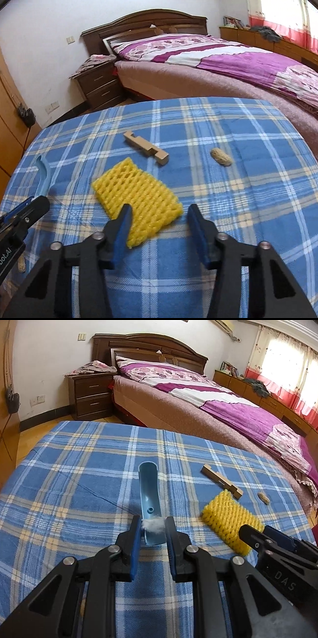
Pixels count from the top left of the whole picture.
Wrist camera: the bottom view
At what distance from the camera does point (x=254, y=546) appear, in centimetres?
11.7
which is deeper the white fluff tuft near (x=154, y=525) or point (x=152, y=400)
point (x=152, y=400)
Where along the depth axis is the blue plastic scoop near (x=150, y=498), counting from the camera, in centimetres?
13.8
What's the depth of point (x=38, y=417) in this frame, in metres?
1.171
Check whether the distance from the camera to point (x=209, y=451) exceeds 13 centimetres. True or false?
true
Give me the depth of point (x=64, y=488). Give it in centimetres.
15.7
